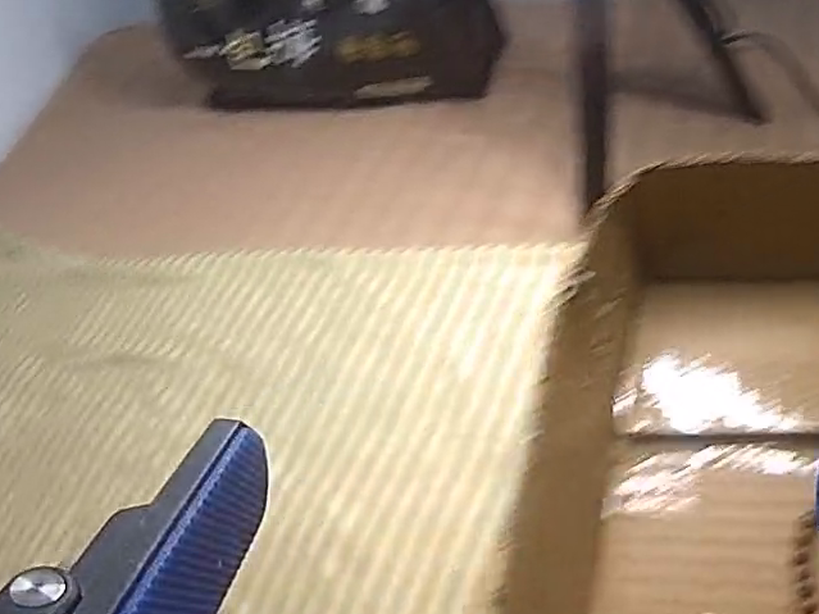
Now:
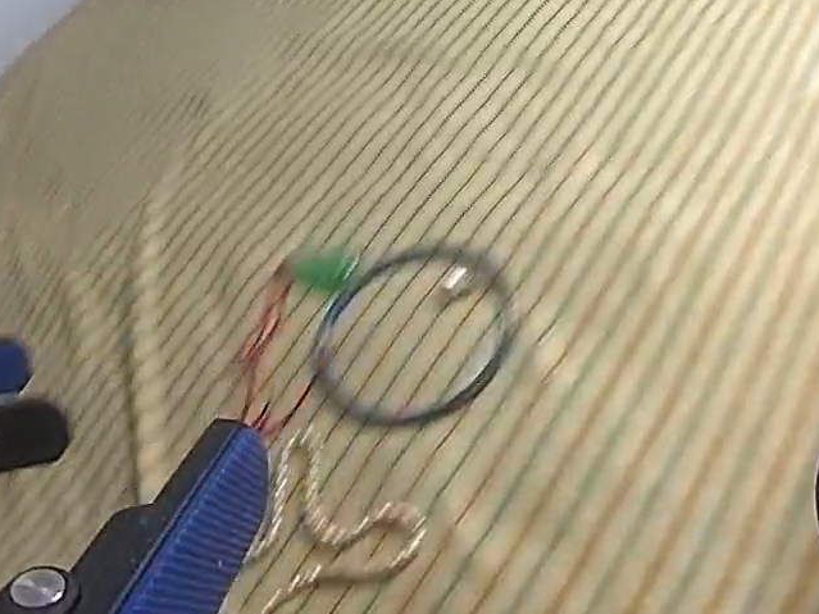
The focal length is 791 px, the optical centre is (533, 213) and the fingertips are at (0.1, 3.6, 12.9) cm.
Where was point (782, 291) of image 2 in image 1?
[429, 575]
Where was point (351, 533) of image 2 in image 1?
out of view
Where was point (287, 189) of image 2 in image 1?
[55, 500]
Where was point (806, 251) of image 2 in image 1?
[451, 535]
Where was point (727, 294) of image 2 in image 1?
[383, 582]
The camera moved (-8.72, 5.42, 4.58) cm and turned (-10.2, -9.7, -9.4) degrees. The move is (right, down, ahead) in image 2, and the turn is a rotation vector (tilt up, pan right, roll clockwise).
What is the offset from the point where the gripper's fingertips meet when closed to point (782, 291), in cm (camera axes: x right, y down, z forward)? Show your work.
Match in image 1: (429, 575)
Lens distortion: too large to triangulate
Estimated depth ≈ 24.2 cm
Right of the camera ≈ 7.9 cm
Down from the camera ≈ 2.5 cm
Offset = (right, down, depth) - fingertips = (7.9, 2.5, 24.2) - (0.1, 3.6, 12.9) = (7.8, -1.1, 11.3) cm
Between the fingers? no
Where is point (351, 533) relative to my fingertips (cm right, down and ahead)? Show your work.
Match in image 1: out of view, so can't triangulate
Estimated depth ≈ 21.9 cm
Right of the camera ≈ -5.4 cm
Down from the camera ≈ 9.6 cm
Offset = (right, down, depth) - fingertips = (-5.4, 9.6, 21.9) - (0.1, 3.6, 12.9) = (-5.5, 6.0, 9.0) cm
Between the fingers? no
